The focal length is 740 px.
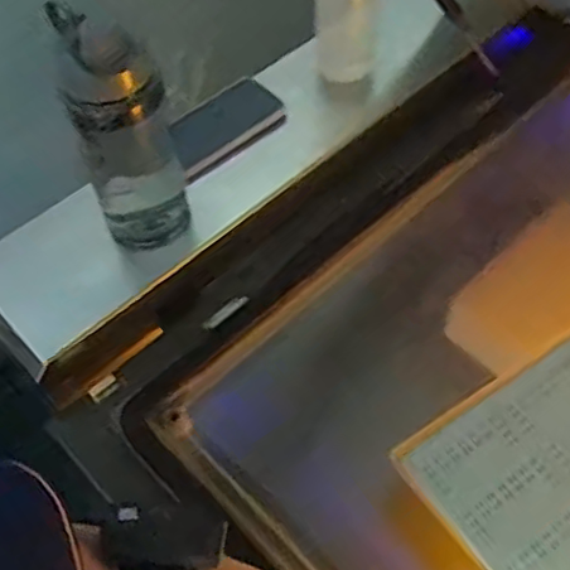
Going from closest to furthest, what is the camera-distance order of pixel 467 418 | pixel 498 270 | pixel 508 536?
pixel 508 536 → pixel 467 418 → pixel 498 270

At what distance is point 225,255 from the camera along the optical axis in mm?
772

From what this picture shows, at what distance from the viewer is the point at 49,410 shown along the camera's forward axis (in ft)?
2.323

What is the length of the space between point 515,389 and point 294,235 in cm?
27.8

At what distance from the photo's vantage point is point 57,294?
0.737 meters

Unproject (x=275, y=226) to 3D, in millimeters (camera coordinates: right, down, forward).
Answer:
(-10, -63, 792)

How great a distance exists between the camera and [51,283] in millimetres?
743

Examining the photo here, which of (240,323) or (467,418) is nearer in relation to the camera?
(467,418)

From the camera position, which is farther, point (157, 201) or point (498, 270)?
point (498, 270)

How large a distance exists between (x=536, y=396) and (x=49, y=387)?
445mm

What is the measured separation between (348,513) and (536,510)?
181 millimetres

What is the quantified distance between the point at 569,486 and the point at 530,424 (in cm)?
5.8

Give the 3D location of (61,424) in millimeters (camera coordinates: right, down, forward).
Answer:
(-209, 130, 707)

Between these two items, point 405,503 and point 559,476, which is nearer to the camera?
point 559,476

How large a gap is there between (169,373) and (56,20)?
1.111ft

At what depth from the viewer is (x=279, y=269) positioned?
791 millimetres

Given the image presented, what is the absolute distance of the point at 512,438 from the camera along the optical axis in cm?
62.8

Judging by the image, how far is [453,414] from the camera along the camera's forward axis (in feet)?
2.126

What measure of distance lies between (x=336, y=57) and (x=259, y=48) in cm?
9.4

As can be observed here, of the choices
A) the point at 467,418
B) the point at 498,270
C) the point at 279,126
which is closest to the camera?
the point at 467,418

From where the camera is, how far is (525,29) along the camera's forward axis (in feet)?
3.133

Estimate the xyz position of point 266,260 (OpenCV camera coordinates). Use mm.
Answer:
(-19, -26, 788)

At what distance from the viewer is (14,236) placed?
763mm
